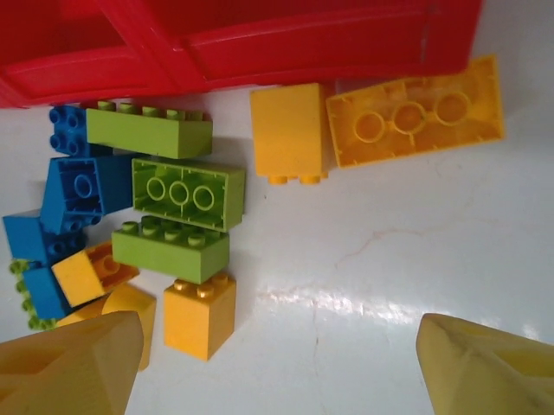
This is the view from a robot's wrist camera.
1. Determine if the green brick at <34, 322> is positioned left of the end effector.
Yes.
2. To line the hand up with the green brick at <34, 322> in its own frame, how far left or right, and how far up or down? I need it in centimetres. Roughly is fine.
Left: 20cm, down: 13cm.
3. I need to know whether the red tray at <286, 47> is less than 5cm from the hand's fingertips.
No.
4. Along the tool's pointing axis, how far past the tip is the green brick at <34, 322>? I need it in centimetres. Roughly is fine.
Approximately 13cm.
